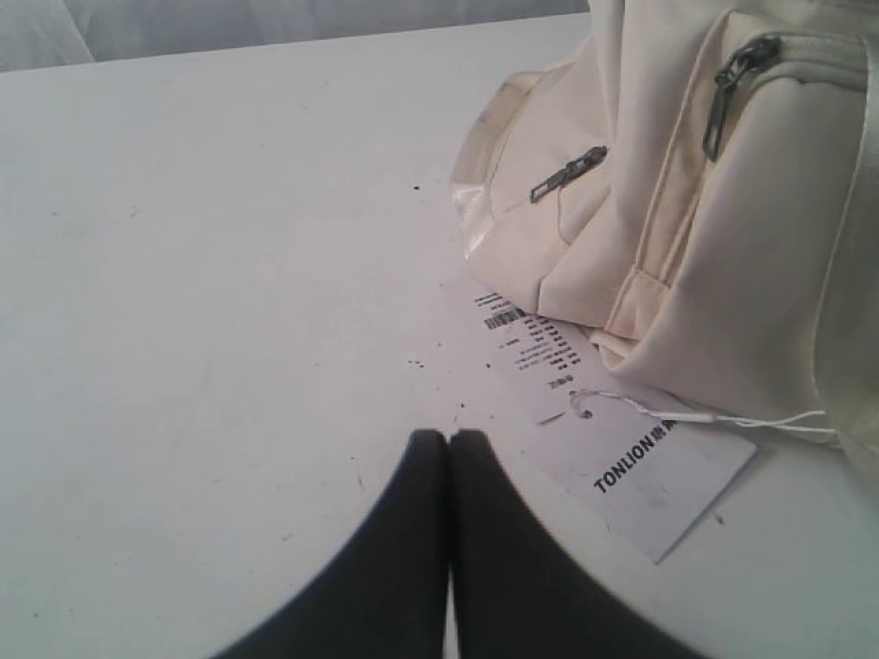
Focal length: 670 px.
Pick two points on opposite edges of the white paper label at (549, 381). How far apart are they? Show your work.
True size ~ 14.1 cm
Opposite edges: (460, 312), (708, 506)
Size in pixels = sqrt((708 - 460)**2 + (506 - 312)**2) = 315 px
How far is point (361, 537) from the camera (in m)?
0.082
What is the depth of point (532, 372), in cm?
29.8
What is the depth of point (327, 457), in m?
0.272
